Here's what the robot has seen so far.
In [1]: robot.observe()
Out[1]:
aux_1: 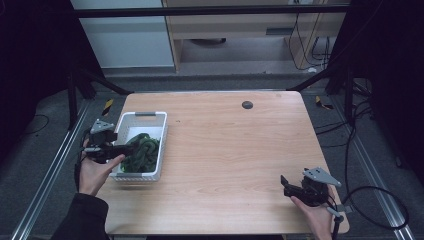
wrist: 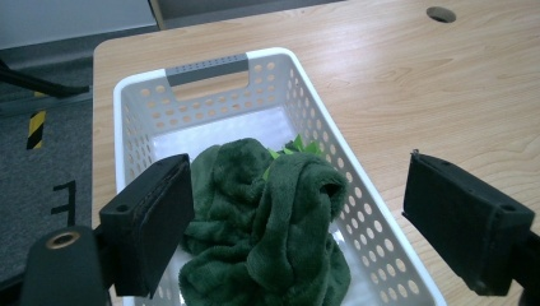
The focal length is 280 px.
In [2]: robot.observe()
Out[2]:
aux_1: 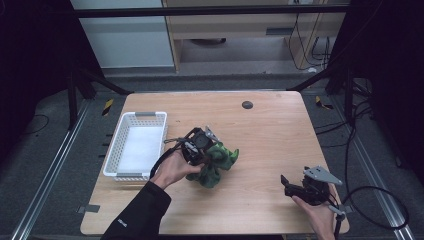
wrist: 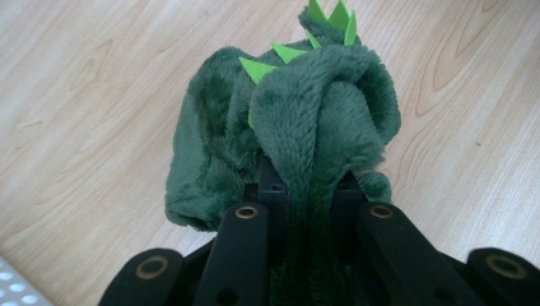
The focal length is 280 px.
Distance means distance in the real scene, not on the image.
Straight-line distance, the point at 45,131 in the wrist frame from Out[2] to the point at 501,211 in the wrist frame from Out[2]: 15.2 inches.
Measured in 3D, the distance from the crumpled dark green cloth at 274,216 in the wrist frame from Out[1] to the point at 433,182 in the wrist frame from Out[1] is 3.9 inches.
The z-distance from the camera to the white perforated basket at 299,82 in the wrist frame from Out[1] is 10.5 inches.
